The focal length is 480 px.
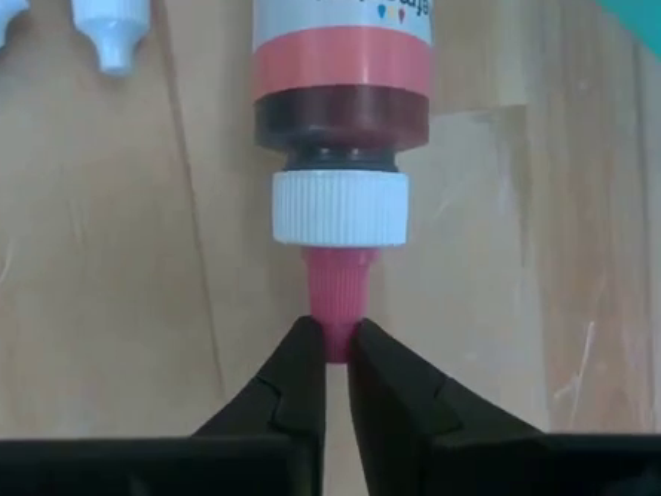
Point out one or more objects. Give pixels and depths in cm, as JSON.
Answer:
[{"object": "red bottle", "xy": [329, 72], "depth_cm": 8.7}]

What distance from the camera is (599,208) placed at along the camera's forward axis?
0.138m

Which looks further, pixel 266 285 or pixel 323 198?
pixel 266 285

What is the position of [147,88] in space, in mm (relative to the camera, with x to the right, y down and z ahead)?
(-41, -36, 106)

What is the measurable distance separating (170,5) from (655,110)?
0.131 meters

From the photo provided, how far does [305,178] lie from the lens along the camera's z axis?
9.1 centimetres

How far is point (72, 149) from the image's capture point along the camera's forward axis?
0.336 ft

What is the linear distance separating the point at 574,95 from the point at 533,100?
0.039 feet

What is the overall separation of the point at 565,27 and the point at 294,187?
0.090m

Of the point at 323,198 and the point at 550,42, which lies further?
the point at 550,42

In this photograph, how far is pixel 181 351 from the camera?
0.369 ft

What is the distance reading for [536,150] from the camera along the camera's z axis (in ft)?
0.432

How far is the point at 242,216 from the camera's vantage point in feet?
0.373

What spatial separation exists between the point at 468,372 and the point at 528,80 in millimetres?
78

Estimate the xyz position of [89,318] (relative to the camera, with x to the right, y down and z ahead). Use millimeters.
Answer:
(-56, 16, 106)

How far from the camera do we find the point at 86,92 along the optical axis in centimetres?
10.2

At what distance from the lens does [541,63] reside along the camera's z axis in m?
0.130

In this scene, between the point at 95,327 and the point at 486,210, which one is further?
the point at 486,210
